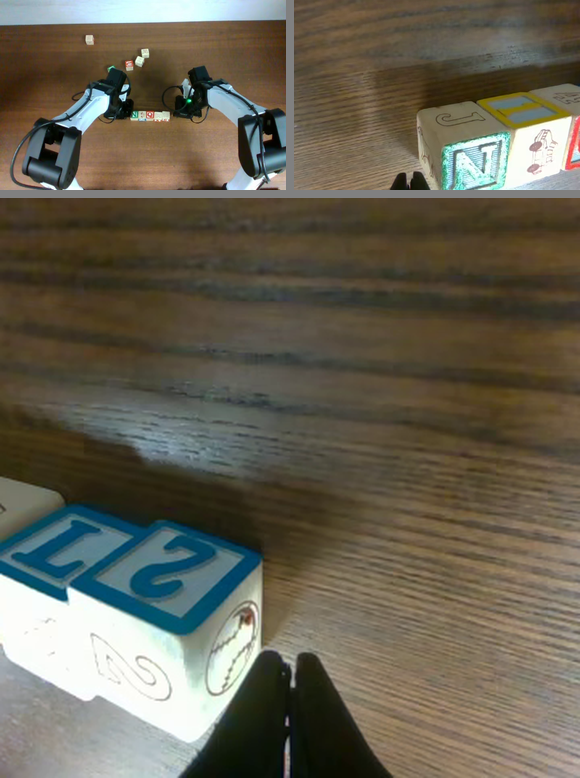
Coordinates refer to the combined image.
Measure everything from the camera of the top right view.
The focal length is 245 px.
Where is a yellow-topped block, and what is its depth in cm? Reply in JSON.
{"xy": [523, 137], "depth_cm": 9.9}
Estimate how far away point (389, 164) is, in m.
0.123
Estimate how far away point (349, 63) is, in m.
0.099
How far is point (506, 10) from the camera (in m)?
0.109
